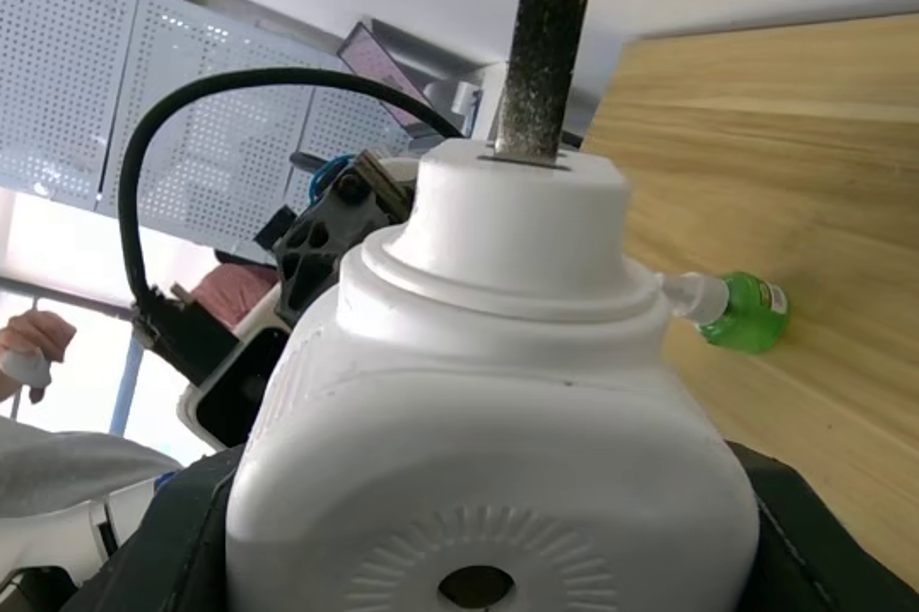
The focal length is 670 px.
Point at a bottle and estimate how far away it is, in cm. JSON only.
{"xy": [738, 311], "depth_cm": 37.4}
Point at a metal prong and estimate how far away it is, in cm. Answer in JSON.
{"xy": [552, 2], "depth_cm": 6.5}
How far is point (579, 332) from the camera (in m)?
0.07
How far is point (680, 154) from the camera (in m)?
0.50
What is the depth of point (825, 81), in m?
0.39
